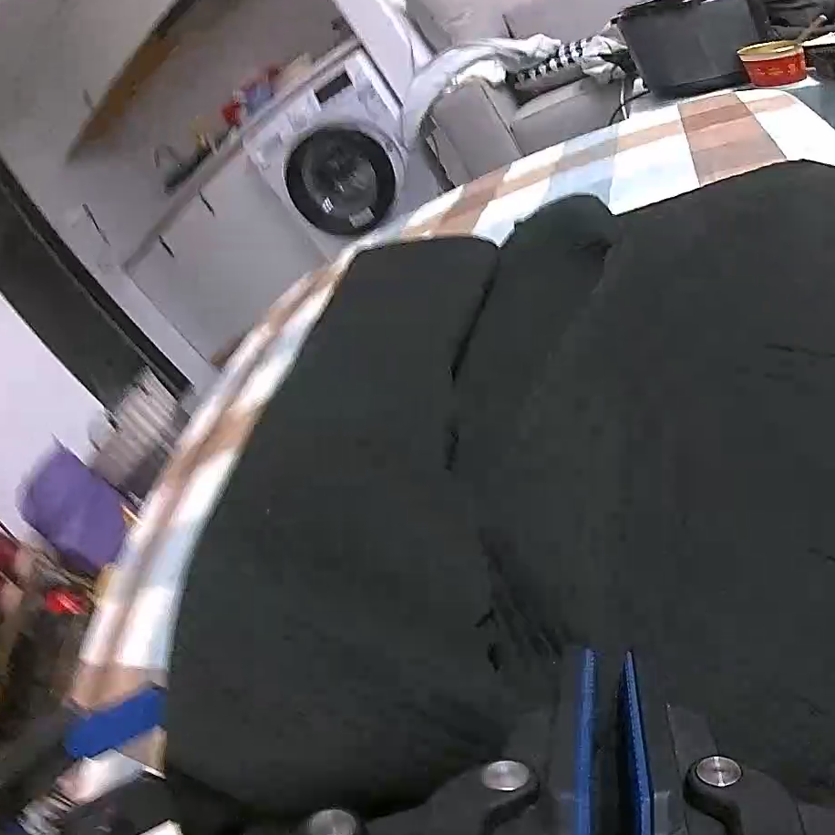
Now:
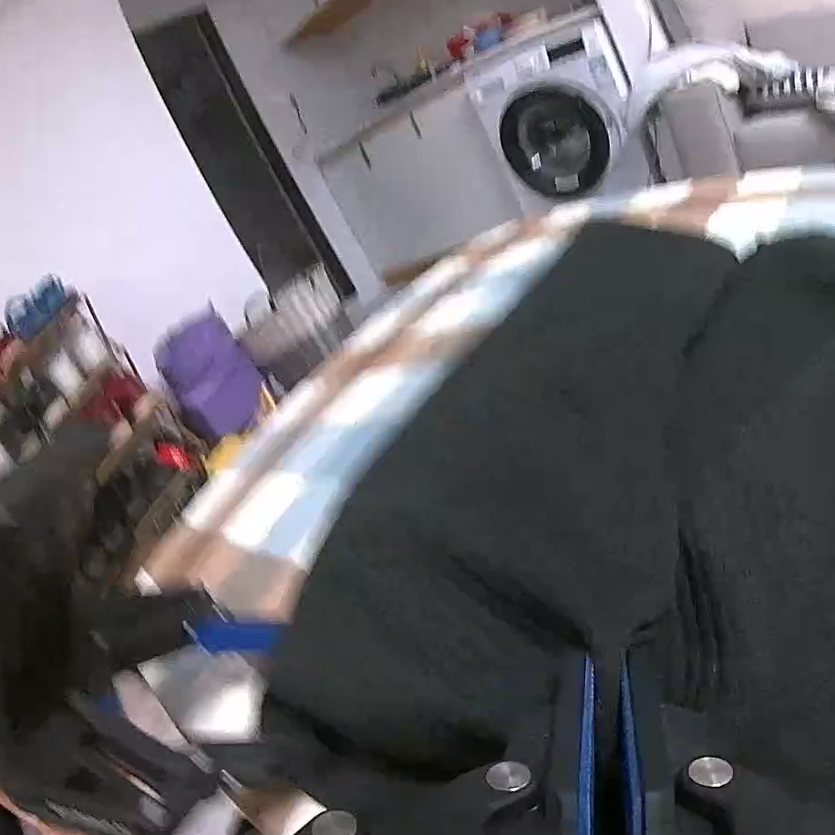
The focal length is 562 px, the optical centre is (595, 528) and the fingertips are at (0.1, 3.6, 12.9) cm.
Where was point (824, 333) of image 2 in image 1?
[587, 290]
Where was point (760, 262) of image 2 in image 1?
[518, 241]
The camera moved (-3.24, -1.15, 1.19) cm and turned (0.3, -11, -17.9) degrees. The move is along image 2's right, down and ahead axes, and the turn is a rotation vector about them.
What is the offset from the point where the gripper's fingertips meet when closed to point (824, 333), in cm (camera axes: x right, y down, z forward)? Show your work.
Match in image 1: (587, 290)
Lens distortion: too large to triangulate
Depth ≈ 23.4 cm
Right of the camera ≈ 10.6 cm
Down from the camera ≈ -9.1 cm
Offset = (right, down, depth) − fingertips = (10.6, -9.1, 23.4) − (0.1, 3.6, 12.9) = (10.5, -12.7, 10.5) cm
Would closing now pinch that exact spot? no
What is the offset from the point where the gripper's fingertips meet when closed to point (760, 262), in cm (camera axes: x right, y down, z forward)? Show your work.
Match in image 1: (518, 241)
Lens distortion: too large to triangulate
Depth ≈ 29.0 cm
Right of the camera ≈ 9.6 cm
Down from the camera ≈ -15.5 cm
Offset = (right, down, depth) − fingertips = (9.6, -15.5, 29.0) − (0.1, 3.6, 12.9) = (9.5, -19.1, 16.1) cm
Would closing now pinch that exact spot? no
